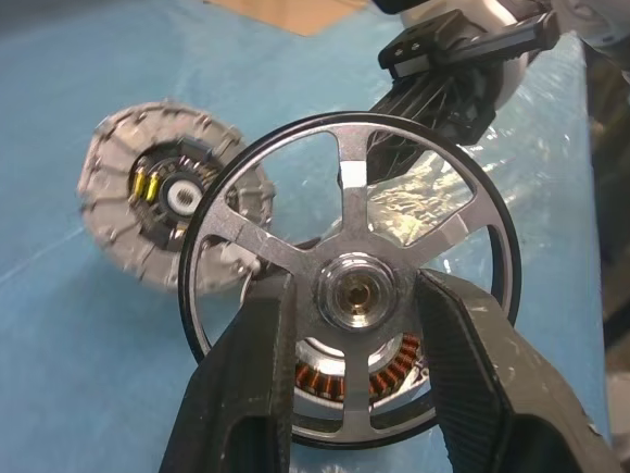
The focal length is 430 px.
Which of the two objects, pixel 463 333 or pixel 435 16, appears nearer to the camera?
pixel 463 333

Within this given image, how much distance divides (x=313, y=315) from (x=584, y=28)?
9.86 inches

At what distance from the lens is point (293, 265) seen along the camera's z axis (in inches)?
3.91

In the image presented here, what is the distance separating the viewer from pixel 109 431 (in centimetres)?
17.4

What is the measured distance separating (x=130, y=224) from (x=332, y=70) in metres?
0.366

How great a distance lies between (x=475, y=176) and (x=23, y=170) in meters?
0.302

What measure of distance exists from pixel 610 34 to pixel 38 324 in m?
0.343

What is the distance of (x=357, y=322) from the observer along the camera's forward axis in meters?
0.097

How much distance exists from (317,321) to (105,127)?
140mm

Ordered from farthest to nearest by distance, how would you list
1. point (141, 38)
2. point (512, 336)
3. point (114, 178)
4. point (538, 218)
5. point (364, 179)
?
point (141, 38) > point (538, 218) > point (114, 178) > point (364, 179) > point (512, 336)

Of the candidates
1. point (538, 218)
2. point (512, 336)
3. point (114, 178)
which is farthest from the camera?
point (538, 218)

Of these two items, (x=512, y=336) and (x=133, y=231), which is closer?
(x=512, y=336)

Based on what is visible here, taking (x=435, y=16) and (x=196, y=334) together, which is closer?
(x=196, y=334)

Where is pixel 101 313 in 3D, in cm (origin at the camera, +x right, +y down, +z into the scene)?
(-11.0, 4.0, 21.5)

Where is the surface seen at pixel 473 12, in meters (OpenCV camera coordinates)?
(0.072, -0.102, 0.195)

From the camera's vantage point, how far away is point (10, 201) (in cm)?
26.3

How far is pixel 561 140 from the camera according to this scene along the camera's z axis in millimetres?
441

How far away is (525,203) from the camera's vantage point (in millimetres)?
345

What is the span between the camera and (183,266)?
9.9 centimetres

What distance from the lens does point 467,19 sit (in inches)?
7.74

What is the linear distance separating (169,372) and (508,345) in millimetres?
171

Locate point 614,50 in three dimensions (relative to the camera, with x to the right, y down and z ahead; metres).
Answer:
(0.176, -0.109, 0.251)

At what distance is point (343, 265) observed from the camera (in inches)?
3.82
